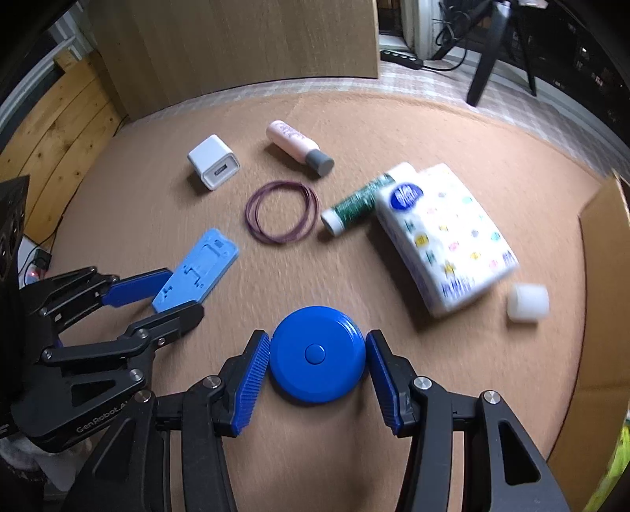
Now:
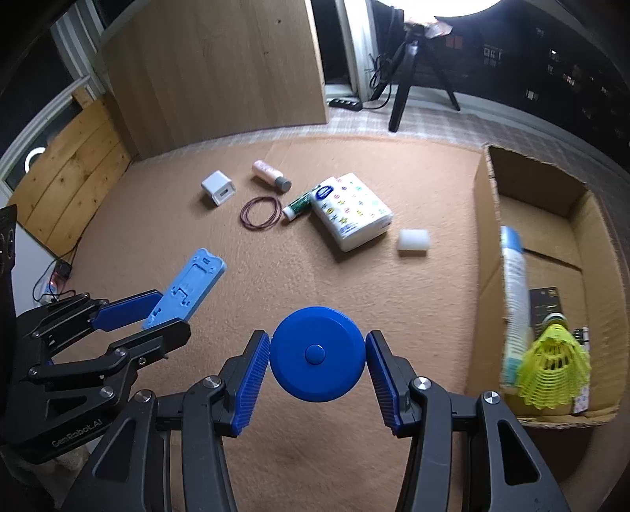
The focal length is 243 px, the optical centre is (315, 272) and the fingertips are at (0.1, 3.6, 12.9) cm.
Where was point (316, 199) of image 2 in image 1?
[392, 209]
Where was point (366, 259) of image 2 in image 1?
[462, 330]
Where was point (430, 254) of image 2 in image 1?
[541, 325]
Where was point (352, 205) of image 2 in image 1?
[461, 237]
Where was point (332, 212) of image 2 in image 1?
[427, 245]
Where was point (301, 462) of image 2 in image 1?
out of view
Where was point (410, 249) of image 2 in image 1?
[526, 319]
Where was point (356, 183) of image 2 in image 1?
[460, 189]
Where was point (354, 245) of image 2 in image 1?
[453, 310]
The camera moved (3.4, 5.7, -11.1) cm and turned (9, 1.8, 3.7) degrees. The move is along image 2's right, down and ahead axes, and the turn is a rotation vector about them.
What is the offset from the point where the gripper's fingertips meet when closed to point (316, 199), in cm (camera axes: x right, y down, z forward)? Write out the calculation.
Match in image 1: (392, 209)
Lens distortion: small
Corrected for the turn = (392, 209) rotated by (-9, -1.8, -3.7) degrees = (379, 244)
Parallax in x = 379 - 316 = 63 px
Pixels from centre = 379 - 315 = 64 px
Depth = (focal length × move right - pixels from centre × move ahead) / parallax = (243 × 3.4 - 64 × (-11.1)) / 63 = (826.2 - (-710.4)) / 63 = 1536.6 / 63 = 24.4 cm
Right of the camera ≈ 0.1 cm
Down from the camera ≈ -7.5 cm
From the fingertips = (right, down, depth) - fingertips = (0.1, -7.5, 24.4) - (0.1, 3.6, 12.9) = (0.0, -11.1, 11.5) cm
If I closed now, would that point be between the fingertips? no
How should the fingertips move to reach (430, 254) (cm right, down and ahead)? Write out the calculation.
Match in image 1: (541, 325)
Lens distortion: too large to triangulate
Depth by eye ≈ 21.0 cm
Right of the camera ≈ 10.9 cm
Down from the camera ≈ -1.7 cm
From the fingertips = (right, down, depth) - fingertips = (10.9, -1.7, 21.0) - (0.1, 3.6, 12.9) = (10.8, -5.3, 8.1) cm
If I closed now, would that point be between the fingertips? no
